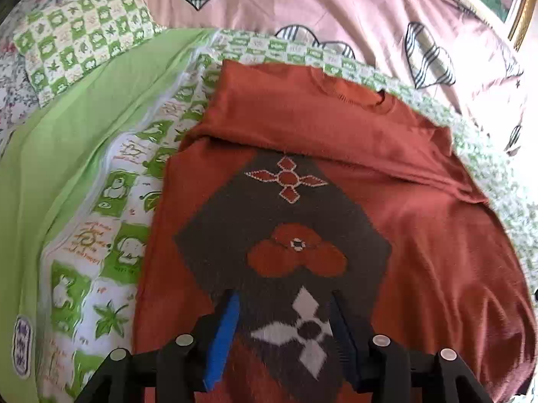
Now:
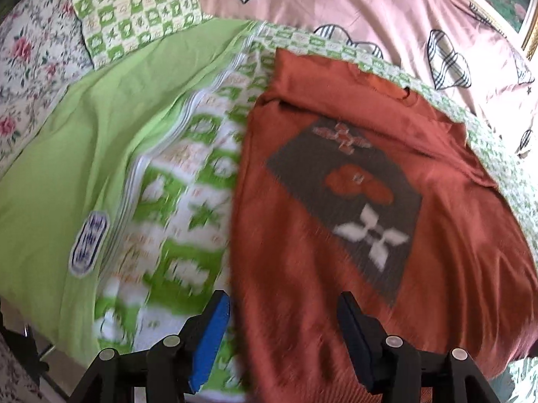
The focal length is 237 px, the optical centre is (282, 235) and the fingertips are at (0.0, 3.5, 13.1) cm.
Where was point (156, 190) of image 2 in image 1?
[60, 294]
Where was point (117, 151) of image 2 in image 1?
[32, 237]
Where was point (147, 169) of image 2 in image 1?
[52, 267]
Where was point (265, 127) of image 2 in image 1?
[182, 182]
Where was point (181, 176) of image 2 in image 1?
[84, 272]
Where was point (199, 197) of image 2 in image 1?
[103, 297]
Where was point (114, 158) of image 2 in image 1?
[29, 245]
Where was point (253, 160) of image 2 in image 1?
[161, 236]
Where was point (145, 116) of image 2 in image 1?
[62, 180]
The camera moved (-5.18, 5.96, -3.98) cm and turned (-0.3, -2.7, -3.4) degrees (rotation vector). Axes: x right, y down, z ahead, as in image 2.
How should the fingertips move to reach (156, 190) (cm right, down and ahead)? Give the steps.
Same point in image 1: (60, 294)
Lens distortion: too large to triangulate
Depth ≈ 14.6 cm
Right of the camera ≈ -8.8 cm
Down from the camera ≈ -3.2 cm
Offset = (right, down, depth) - fingertips = (-8.8, -3.2, 14.6) - (0.0, 3.5, 13.1) = (-8.8, -6.7, 1.5) cm
Would closing now pinch that exact spot? no
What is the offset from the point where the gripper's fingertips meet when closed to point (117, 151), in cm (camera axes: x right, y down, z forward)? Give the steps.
Same point in image 1: (32, 237)
Lens distortion: too large to triangulate
Depth ≈ 15.6 cm
Right of the camera ≈ -14.1 cm
Down from the camera ≈ -7.2 cm
Offset = (right, down, depth) - fingertips = (-14.1, -7.2, 15.6) - (0.0, 3.5, 13.1) = (-14.1, -10.7, 2.5) cm
Would closing now pinch that exact spot? no
